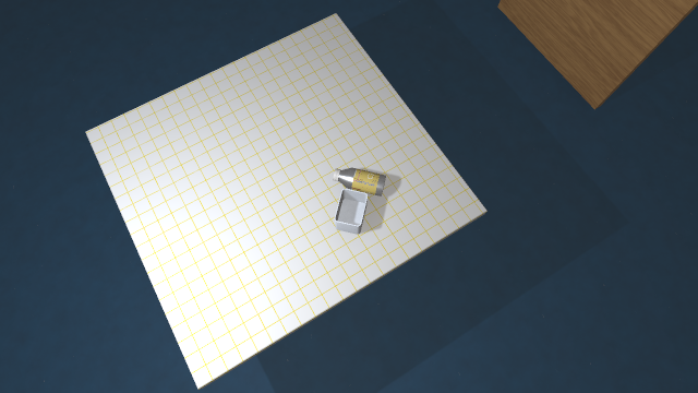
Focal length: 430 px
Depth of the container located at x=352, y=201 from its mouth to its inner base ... 6.2 centimeters
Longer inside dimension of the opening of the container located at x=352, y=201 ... 7.9 centimeters
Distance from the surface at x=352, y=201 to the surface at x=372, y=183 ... 7.1 centimeters
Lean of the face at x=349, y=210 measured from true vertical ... 90°
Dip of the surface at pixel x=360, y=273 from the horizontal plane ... 0°
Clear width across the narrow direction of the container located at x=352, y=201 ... 5.8 centimeters
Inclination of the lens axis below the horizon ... 69°
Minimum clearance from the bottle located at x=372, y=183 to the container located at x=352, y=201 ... 1.7 centimeters
